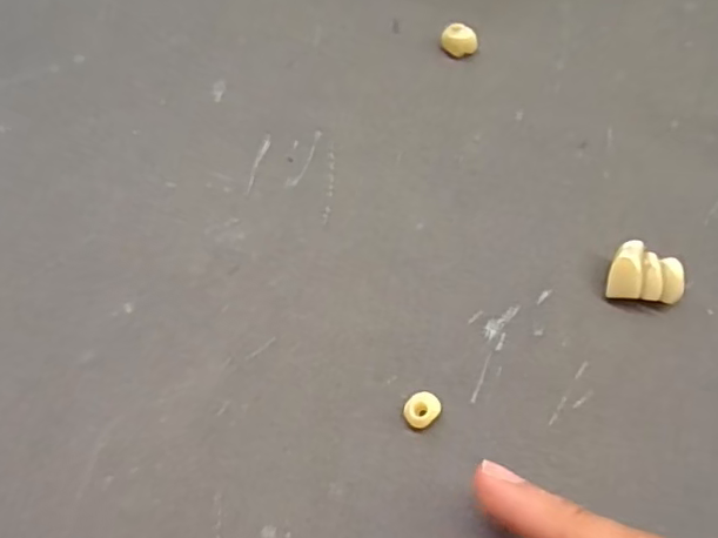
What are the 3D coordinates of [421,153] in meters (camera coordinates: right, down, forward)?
(0.018, -0.034, 0.198)

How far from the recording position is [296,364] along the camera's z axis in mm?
170

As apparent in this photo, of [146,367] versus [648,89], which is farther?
[648,89]

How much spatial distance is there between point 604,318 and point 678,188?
0.048m

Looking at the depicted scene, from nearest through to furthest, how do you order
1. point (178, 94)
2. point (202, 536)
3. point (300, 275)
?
point (202, 536)
point (300, 275)
point (178, 94)

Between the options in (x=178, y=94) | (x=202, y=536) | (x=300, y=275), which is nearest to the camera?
(x=202, y=536)

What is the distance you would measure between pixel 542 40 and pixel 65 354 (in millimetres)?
169

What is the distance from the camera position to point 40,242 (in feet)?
0.592

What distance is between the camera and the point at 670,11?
219 millimetres

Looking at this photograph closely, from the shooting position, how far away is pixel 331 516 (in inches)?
6.13

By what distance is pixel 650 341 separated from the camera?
6.83 inches

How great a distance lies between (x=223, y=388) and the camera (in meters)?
0.166

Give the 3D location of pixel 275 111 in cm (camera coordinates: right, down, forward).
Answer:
(-2.5, -4.8, 20.3)

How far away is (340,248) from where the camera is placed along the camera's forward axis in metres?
0.185

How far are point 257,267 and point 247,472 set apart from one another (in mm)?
54

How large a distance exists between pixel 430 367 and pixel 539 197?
5.8cm

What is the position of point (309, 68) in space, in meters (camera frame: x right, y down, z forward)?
(-0.016, -0.063, 0.211)

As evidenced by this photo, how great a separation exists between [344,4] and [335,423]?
5.46 inches

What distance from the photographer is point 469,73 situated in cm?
21.2

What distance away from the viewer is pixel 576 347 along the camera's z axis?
0.557ft

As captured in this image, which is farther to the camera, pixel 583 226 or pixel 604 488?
pixel 583 226

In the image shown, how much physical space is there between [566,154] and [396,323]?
0.070m

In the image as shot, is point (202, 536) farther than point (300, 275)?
No
